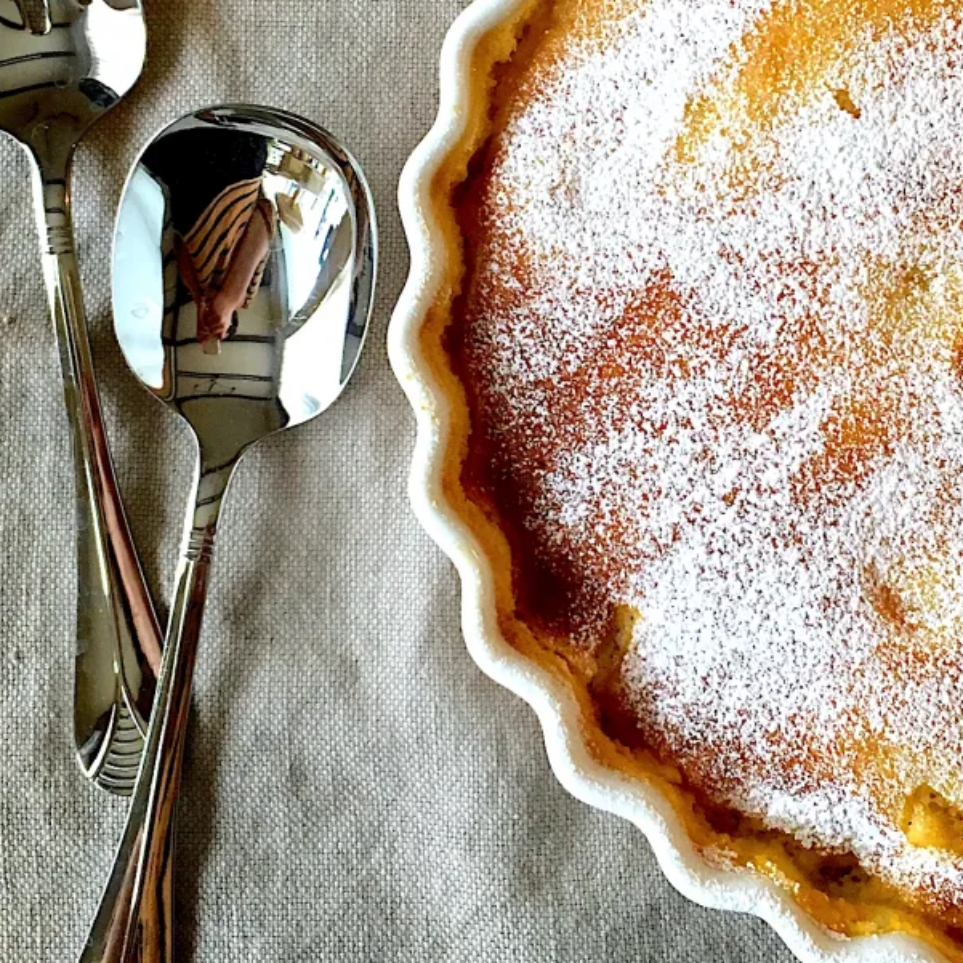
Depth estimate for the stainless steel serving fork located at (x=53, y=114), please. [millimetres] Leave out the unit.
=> 468
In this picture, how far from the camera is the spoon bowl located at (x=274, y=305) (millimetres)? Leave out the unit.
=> 456
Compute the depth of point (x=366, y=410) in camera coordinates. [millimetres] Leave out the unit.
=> 468
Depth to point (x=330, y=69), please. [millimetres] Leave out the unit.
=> 474
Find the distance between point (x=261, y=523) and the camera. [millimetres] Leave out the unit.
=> 467
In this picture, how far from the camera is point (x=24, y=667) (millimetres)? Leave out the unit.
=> 468
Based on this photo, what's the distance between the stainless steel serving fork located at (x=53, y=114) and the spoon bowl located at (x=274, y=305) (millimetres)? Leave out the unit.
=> 64
